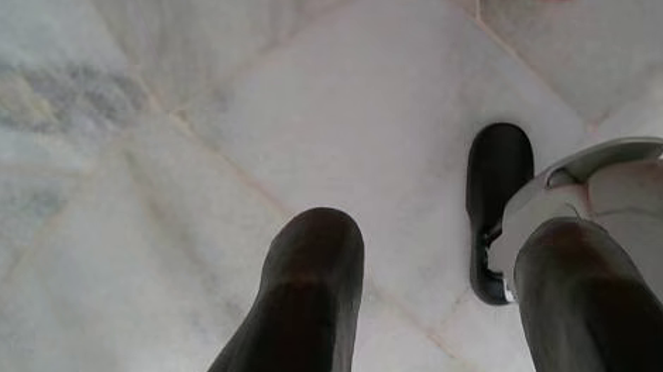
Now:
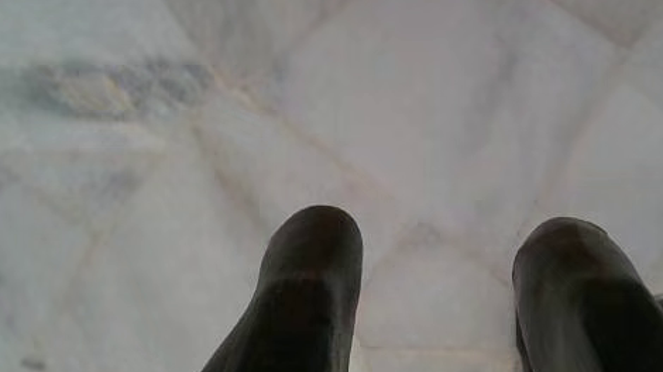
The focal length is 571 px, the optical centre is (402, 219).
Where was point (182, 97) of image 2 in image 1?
[112, 115]
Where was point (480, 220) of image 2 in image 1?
[422, 284]
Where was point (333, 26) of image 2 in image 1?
[284, 56]
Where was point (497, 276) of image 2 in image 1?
[432, 339]
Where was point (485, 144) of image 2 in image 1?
[436, 208]
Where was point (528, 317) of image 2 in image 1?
on the gripper
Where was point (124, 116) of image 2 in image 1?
[45, 127]
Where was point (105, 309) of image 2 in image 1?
[30, 328]
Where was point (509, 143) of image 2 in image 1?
[461, 210]
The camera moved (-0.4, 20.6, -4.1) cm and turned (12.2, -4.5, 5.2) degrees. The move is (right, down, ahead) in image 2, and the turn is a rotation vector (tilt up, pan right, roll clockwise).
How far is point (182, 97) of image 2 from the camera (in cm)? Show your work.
Same point in image 1: (112, 115)
Lens distortion: small
Without the rotation = (112, 115) rotated by (-12.2, 4.5, -5.2) degrees = (167, 263)
Disparity in y = 263 − 97 = 166 px
Pixels from centre = 263 − 219 = 44 px
Depth = (focal length × move down − pixels from centre × move ahead) ÷ disparity = (571 × 20.6 − 44 × (-4.1)) ÷ 166 = (11762.6 − (-180.4)) ÷ 166 = 11943 ÷ 166 = 71.9 cm
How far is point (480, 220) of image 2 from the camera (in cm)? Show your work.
Same point in image 1: (422, 284)
Lens distortion: small
Without the rotation = (422, 284) rotated by (-12.2, 4.5, -5.2) degrees = (481, 409)
Disparity in y = 409 − 220 = 189 px
Pixels from centre = 409 − 219 = 190 px
Depth = (focal length × move down − pixels from centre × move ahead) ÷ disparity = (571 × 20.6 − 190 × (-4.1)) ÷ 189 = (11762.6 − (-779)) ÷ 189 = 12541.6 ÷ 189 = 66.4 cm
